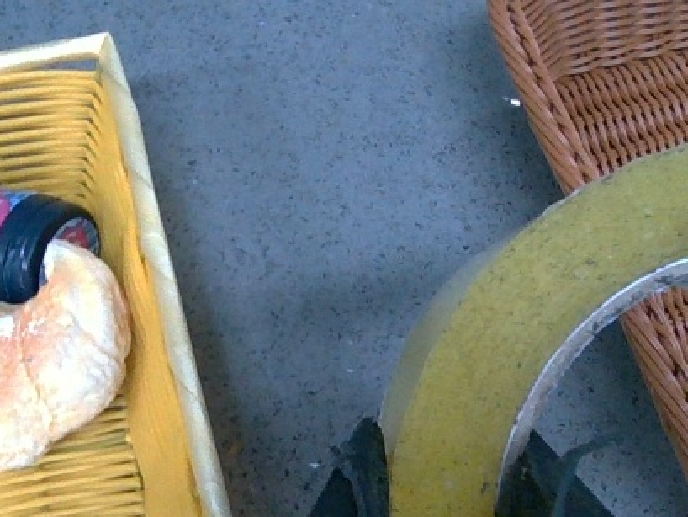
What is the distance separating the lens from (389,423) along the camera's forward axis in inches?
3.64

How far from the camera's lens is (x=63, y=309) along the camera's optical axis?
0.780 ft

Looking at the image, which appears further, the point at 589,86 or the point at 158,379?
the point at 589,86

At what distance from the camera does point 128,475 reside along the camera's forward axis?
0.268 meters

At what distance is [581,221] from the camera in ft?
0.292

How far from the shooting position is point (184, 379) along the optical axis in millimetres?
225

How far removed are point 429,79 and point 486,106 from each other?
34 mm

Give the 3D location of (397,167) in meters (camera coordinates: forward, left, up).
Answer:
(0.341, -0.027, 0.045)

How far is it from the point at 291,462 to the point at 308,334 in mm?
57

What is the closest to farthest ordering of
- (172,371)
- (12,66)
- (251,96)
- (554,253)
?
(554,253)
(172,371)
(12,66)
(251,96)

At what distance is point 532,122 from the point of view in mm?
279

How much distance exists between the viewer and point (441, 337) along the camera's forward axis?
0.088 m

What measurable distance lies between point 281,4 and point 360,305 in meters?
0.182

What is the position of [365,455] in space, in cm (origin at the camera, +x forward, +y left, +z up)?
(8.6, -0.3, -2.6)

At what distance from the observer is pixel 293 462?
278 mm

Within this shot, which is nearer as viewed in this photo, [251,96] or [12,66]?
[12,66]

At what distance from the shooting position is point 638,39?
0.351 m

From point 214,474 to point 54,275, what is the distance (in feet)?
0.305

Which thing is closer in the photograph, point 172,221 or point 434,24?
point 172,221

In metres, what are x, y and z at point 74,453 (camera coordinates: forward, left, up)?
(0.270, 0.109, -0.079)

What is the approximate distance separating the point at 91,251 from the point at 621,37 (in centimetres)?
27.7

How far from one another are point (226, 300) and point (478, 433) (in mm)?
233

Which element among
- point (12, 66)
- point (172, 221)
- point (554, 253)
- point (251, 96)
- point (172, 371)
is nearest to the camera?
point (554, 253)
